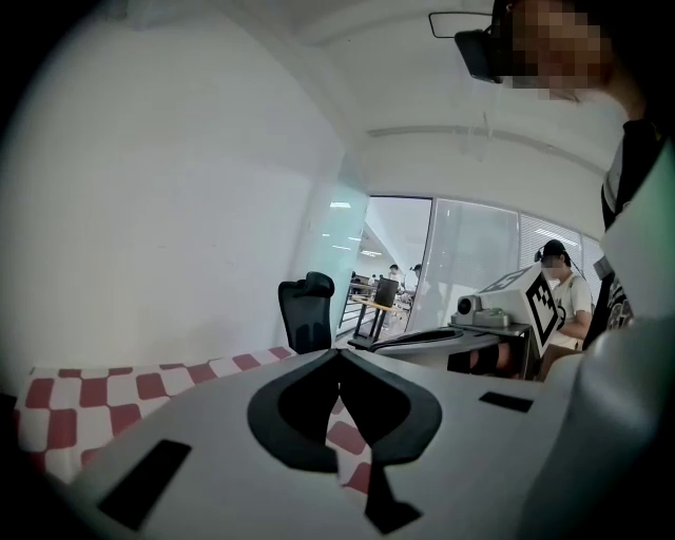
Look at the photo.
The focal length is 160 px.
The distance from the camera to the point at (237, 217) comes out to 0.8 metres.
The distance from the camera to the point at (252, 303) comes out to 1.0 metres.
The distance from the camera to the point at (340, 296) comes out to 2.0 metres.
The distance from the camera to the point at (295, 307) comes out to 0.9 metres.
The distance from the camera to the point at (457, 237) comes out to 1.7 metres.
The distance from the camera to the point at (292, 231) comes out to 1.2 metres.
